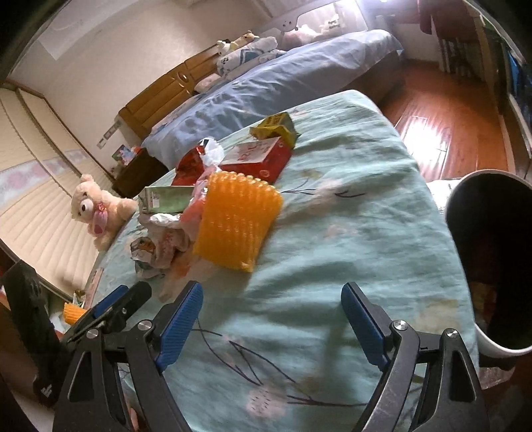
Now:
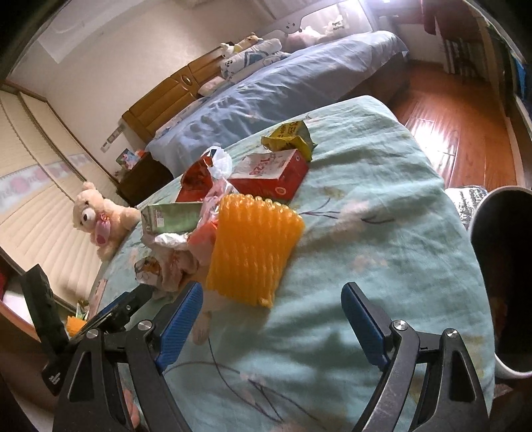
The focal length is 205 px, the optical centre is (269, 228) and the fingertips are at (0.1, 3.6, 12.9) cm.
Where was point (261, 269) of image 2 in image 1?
[242, 235]
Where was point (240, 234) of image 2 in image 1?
[224, 204]
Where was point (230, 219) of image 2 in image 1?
[216, 192]
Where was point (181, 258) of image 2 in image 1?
[173, 236]
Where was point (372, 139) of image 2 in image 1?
[351, 127]
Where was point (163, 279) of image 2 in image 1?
[157, 257]
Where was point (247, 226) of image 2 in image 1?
[230, 197]
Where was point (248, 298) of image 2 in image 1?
[230, 263]
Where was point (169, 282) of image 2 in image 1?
[162, 259]
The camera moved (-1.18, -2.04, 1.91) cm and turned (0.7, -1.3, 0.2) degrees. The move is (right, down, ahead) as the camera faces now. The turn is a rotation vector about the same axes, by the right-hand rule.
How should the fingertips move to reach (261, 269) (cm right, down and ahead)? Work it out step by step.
In image 1: (242, 235)
Lens distortion: small
Corrected for the turn = (242, 235) rotated by (-0.7, 1.3, -0.2) degrees = (247, 238)
Parallax in y = 238 - 269 = -31 px
Pixels from centre = 238 - 228 = 10 px
Depth = (focal length × move down - pixels from centre × move ahead) / parallax = (205 × (-2.04) - 10 × 1.91) / (-31) = (-418.2 - 19.1) / (-31) = -437.3 / (-31) = 14.1 cm
Right of the camera = (x - centre x) × depth / focal length = (261 - 269) × 14.1 / 205 = -0.6 cm
Down from the camera = (y - centre y) × depth / focal length = (269 - 228) × 14.1 / 205 = 2.8 cm
From the fingertips = (right, down, depth) - fingertips = (-0.6, 2.8, 14.1) - (0.1, 3.6, 12.9) = (-0.7, -0.8, 1.2) cm
Between the fingers? maybe
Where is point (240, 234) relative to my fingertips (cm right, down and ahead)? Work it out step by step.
In image 1: (224, 204)
Lens distortion: small
Corrected for the turn = (224, 204) rotated by (-0.7, 1.3, -0.2) degrees = (229, 207)
Parallax in y = 207 - 234 = -27 px
Pixels from centre = 207 - 228 = -21 px
Depth = (focal length × move down - pixels from centre × move ahead) / parallax = (205 × (-2.04) - (-21) × 1.91) / (-27) = (-418.2 - (-40.11)) / (-27) = -378.09 / (-27) = 14.0 cm
Right of the camera = (x - centre x) × depth / focal length = (240 - 269) × 14.0 / 205 = -2.0 cm
Down from the camera = (y - centre y) × depth / focal length = (234 - 228) × 14.0 / 205 = 0.4 cm
From the fingertips = (right, down, depth) - fingertips = (-2.0, 0.4, 14.0) - (0.1, 3.6, 12.9) = (-2.1, -3.2, 1.1) cm
Between the fingers? no
